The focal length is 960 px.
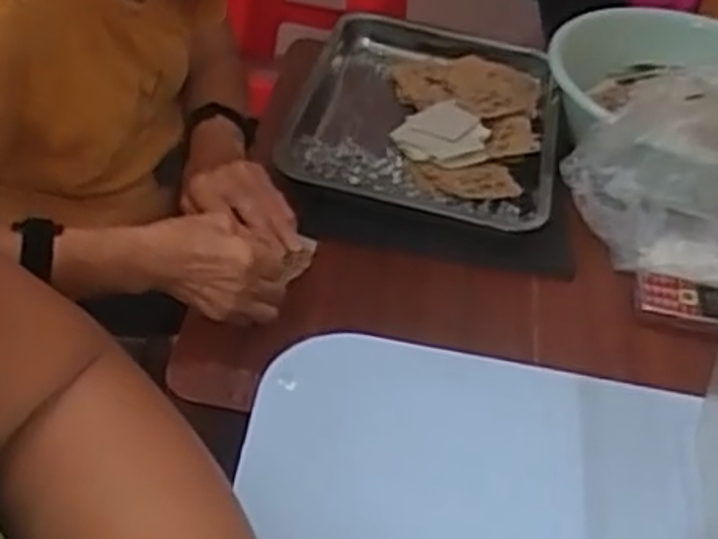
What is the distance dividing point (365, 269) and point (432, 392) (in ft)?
1.199

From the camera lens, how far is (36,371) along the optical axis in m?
0.335

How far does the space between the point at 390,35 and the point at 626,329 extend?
0.437 m

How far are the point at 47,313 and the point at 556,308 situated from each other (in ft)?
1.902

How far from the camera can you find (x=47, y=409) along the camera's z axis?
13.13 inches

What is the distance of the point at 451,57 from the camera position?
106.8cm

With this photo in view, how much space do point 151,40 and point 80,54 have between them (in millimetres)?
94

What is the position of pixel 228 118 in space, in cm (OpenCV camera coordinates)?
(-12.3, -14.2, 90.2)

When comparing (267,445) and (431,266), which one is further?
(431,266)

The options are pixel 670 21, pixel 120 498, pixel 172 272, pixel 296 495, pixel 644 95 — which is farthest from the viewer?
pixel 670 21

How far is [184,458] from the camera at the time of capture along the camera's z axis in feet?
1.126

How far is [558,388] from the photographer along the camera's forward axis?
19.86 inches

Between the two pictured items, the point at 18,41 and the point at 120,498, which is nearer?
the point at 120,498

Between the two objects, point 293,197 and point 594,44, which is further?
point 594,44

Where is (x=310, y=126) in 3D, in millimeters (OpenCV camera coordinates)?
(-49, -143, 959)

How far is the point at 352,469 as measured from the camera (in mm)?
461

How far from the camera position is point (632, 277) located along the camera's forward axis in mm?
871

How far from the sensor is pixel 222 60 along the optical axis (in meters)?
0.976

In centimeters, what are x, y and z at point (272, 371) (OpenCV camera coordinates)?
(-4.4, 5.2, 48.7)

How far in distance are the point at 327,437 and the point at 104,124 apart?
48.4 centimetres

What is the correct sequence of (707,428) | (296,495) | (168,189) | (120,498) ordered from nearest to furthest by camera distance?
(120,498)
(296,495)
(707,428)
(168,189)

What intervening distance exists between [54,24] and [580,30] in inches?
23.78

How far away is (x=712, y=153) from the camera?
2.807ft
